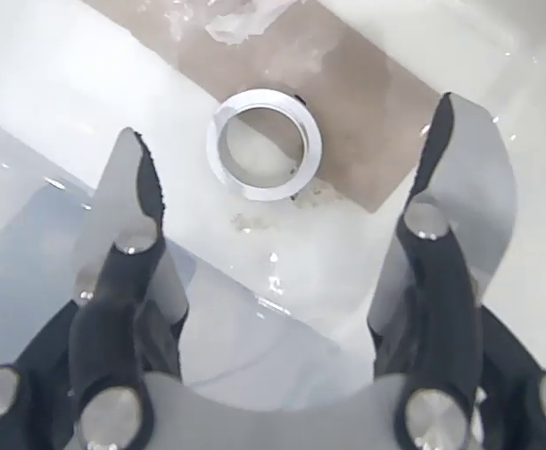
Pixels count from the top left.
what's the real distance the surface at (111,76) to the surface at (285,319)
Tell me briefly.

Between the surface at (111,76) and the surface at (285,319), the distance is 14.4 centimetres.

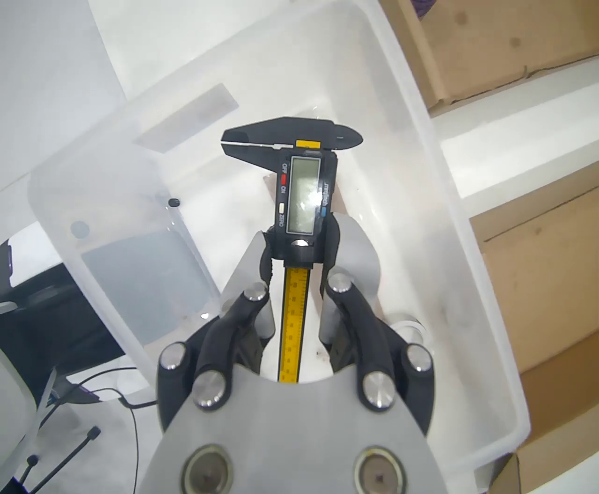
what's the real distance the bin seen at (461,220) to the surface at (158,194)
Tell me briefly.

Between the bin seen at (461,220) and the surface at (158,194), the distance is 22.8 centimetres.

